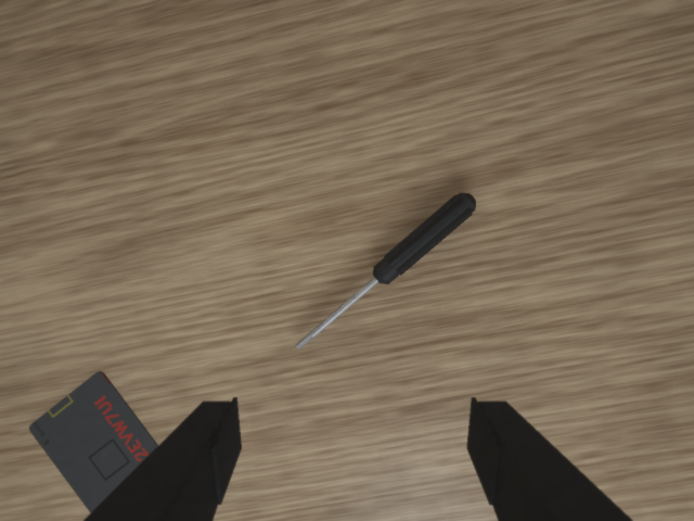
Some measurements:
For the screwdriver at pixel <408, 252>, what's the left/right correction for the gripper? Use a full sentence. I need to move sideways to line up with the screwdriver at pixel <408, 252>, and the move is 3 centimeters right.
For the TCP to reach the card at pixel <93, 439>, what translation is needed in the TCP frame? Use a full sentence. To bring the fingertips to the card at pixel <93, 439>, the gripper must move 14 centimeters left, 8 centimeters down and 9 centimeters forward.
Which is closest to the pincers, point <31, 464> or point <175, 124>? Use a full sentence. Of the two candidates, point <31, 464> and point <175, 124>, the one nearest the TCP is point <175, 124>.
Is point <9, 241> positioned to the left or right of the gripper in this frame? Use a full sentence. To grasp point <9, 241>, the jaws have to slide left.
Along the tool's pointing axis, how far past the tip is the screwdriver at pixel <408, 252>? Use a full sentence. Along the tool axis, the screwdriver at pixel <408, 252> sits beyond the tool tip by 10 centimeters.
